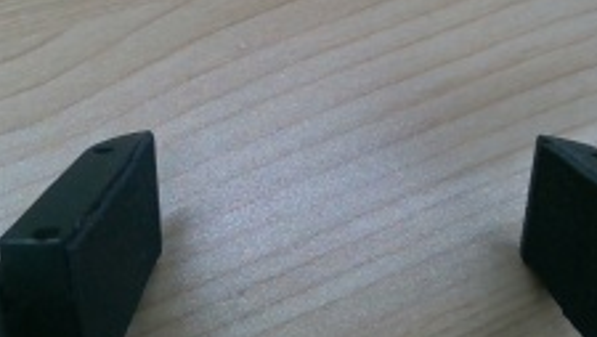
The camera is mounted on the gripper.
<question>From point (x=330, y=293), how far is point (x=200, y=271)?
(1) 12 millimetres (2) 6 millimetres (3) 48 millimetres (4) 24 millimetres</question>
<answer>(4)</answer>
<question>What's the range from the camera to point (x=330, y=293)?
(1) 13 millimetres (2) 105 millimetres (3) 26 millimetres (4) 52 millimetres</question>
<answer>(2)</answer>
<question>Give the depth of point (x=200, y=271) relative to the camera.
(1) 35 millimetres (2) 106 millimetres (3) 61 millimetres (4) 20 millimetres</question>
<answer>(2)</answer>
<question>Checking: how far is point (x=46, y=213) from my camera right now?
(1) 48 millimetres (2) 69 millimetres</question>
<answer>(2)</answer>
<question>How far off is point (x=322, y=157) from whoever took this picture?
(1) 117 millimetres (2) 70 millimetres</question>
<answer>(1)</answer>
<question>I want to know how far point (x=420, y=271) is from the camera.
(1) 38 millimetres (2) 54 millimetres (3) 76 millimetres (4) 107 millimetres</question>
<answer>(4)</answer>
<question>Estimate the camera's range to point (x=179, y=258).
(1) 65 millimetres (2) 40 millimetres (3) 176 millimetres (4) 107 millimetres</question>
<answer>(4)</answer>
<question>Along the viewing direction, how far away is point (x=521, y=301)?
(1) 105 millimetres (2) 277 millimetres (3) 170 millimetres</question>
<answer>(1)</answer>
